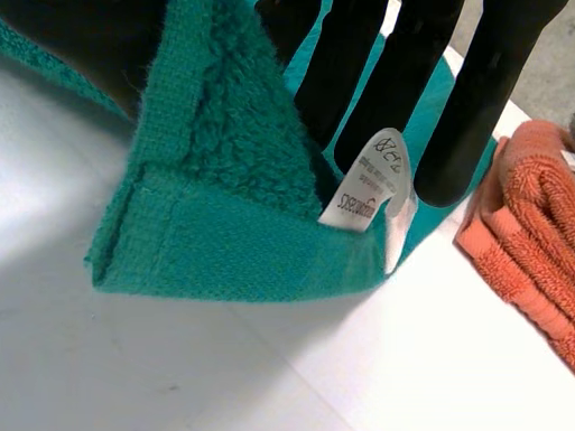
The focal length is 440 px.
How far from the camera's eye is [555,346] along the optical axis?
0.754 feet

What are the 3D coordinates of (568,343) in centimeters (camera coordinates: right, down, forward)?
(14.5, 6.6, 22.5)

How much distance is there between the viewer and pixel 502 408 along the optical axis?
0.187m

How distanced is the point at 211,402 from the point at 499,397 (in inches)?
5.13

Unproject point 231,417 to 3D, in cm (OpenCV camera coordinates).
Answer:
(-1.6, 5.7, 12.9)

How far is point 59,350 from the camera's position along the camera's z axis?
116 mm

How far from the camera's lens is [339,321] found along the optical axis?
0.539 ft

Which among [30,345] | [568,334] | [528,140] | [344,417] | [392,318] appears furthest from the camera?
[528,140]

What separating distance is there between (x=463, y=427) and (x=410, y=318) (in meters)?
0.044

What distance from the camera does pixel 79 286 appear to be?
0.413ft

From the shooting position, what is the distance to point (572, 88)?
1.706 ft

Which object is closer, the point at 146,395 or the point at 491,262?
the point at 146,395

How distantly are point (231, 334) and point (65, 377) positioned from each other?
0.047 metres

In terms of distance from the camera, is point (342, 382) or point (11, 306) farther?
point (342, 382)

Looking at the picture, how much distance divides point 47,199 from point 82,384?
55mm

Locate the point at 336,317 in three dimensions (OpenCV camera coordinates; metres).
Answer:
(0.018, 0.037, 0.165)

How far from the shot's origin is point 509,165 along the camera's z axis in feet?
0.772

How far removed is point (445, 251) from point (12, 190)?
7.68 inches

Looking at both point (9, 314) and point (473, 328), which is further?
point (473, 328)

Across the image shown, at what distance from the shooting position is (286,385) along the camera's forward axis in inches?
5.59

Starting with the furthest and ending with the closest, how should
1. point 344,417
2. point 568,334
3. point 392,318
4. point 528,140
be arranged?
point 528,140, point 568,334, point 392,318, point 344,417

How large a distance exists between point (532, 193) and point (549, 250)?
0.031 metres

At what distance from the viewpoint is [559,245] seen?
0.724 feet
